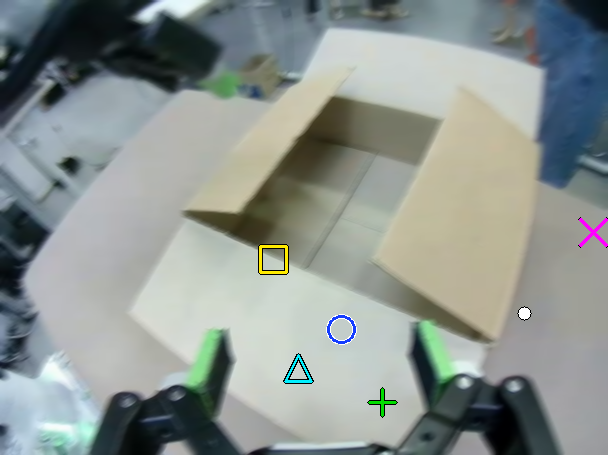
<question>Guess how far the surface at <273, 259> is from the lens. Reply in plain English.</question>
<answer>About 340 mm.</answer>
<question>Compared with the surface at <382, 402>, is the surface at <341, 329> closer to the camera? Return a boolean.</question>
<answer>False</answer>
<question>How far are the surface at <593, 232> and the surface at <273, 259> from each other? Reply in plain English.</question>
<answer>Close to 383 mm.</answer>
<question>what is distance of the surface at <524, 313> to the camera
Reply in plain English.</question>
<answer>The surface at <524, 313> sits about 307 mm away.</answer>
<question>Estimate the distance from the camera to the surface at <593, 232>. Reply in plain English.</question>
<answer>Roughly 311 mm from the viewpoint.</answer>
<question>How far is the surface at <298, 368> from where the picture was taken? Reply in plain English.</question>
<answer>Estimated at 275 mm.</answer>
